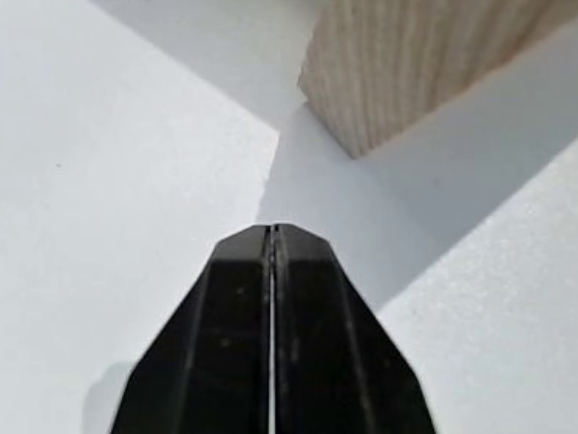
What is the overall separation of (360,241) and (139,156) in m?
0.058

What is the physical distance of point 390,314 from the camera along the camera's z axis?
4.30 inches

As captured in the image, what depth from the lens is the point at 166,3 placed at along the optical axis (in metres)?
0.124

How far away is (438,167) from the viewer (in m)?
0.116

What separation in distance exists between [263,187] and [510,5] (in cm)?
7.0

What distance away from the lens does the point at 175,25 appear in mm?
123

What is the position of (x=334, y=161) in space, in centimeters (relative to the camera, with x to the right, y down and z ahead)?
(1.1, -1.4, 11.6)

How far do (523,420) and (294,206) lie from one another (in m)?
0.070

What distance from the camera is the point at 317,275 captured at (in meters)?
0.074

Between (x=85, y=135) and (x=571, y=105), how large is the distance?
121 millimetres

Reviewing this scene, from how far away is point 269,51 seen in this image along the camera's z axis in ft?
0.398

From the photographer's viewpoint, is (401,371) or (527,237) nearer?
(401,371)

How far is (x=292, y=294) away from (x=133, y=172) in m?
0.064

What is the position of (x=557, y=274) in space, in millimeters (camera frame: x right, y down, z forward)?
(62, 13, 111)

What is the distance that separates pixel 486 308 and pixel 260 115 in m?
0.071

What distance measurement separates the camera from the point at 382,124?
96 millimetres

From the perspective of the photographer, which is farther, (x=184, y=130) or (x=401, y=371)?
(x=184, y=130)

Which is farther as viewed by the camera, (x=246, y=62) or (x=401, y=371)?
(x=246, y=62)

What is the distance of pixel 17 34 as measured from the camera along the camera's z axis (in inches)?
4.81

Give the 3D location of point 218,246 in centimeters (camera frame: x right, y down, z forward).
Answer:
(-1.3, 0.5, 8.4)

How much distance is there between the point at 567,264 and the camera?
111 millimetres
